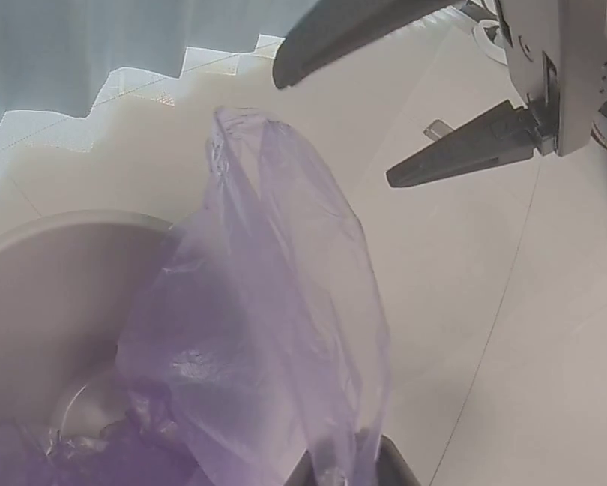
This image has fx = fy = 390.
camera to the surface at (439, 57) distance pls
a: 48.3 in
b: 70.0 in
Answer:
a
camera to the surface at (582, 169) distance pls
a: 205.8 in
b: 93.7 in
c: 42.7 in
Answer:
c
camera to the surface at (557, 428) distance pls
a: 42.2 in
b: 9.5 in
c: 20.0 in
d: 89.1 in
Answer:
c
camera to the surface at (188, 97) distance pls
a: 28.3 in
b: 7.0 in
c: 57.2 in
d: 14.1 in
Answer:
a
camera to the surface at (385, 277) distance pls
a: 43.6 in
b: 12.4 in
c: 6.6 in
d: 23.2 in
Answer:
d
